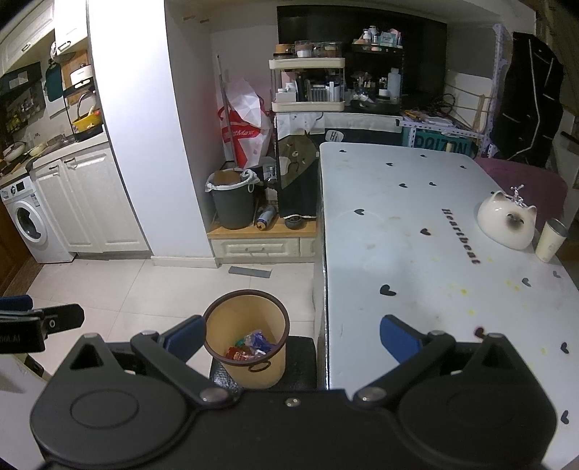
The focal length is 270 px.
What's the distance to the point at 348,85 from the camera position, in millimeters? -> 1079 millimeters, roughly.
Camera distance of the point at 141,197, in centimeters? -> About 129.1 centimeters.
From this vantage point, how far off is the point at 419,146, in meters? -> It's 1.089 meters away.
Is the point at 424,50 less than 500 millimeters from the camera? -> Nope
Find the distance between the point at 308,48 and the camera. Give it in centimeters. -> 93.0 centimeters or so.
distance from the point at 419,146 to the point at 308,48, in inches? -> Looks like 26.4 inches.
